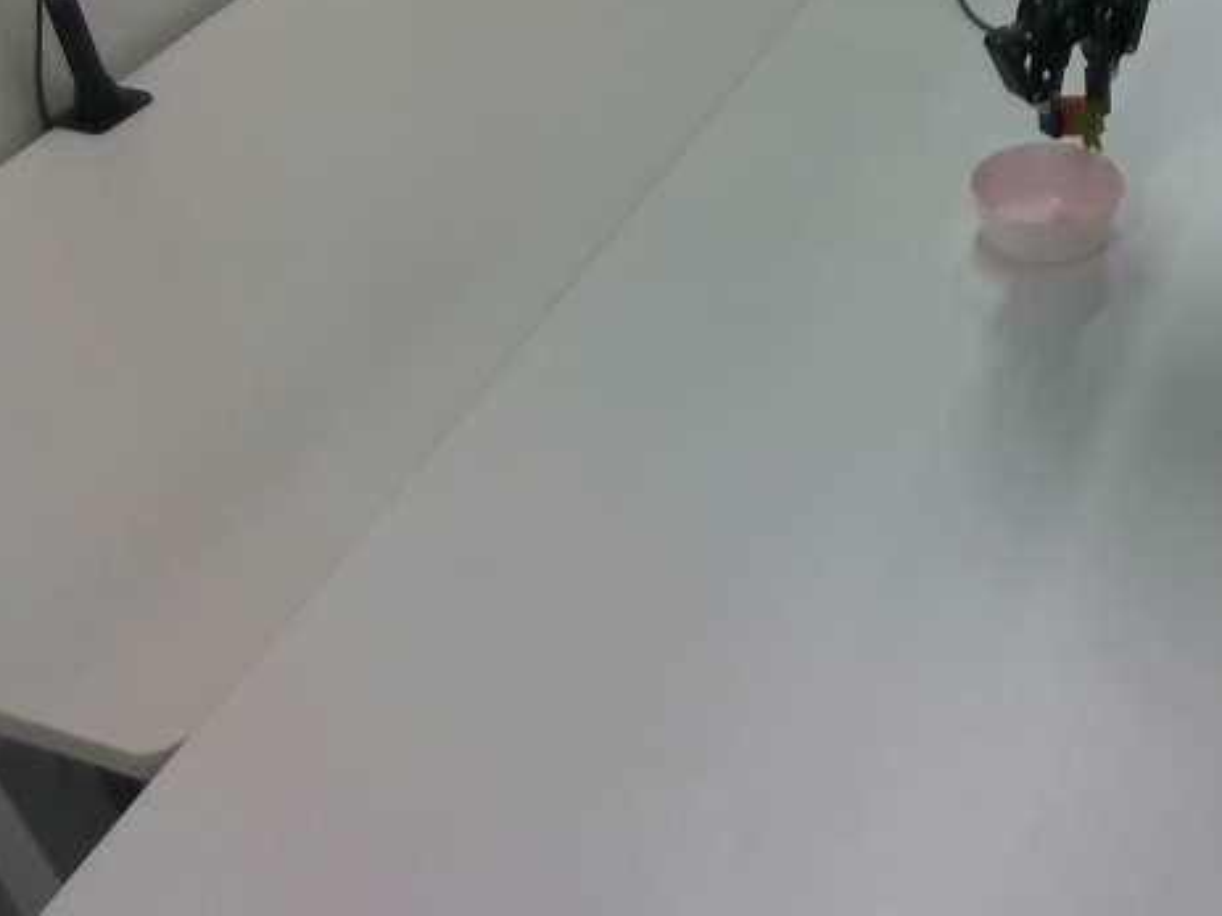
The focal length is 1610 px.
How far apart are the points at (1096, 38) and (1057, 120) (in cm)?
6.6
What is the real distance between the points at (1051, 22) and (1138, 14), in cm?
8.3
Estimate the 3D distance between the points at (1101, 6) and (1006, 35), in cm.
7.4
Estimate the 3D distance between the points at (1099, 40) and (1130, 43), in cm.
3.5
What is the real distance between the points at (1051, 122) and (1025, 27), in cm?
8.8
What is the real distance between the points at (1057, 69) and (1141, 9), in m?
0.08
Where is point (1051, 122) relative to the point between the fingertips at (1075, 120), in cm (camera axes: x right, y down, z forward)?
-2.1, 0.4, -2.3
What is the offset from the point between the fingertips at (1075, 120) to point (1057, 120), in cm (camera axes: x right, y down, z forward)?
-1.8, 0.3, -2.7
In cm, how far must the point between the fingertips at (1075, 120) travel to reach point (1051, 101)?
4.2
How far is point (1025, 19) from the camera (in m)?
1.13
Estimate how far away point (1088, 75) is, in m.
1.21
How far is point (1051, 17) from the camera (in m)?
1.13
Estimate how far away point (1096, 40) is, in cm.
117.0
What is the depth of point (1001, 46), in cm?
112.9
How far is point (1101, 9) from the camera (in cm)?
114.5
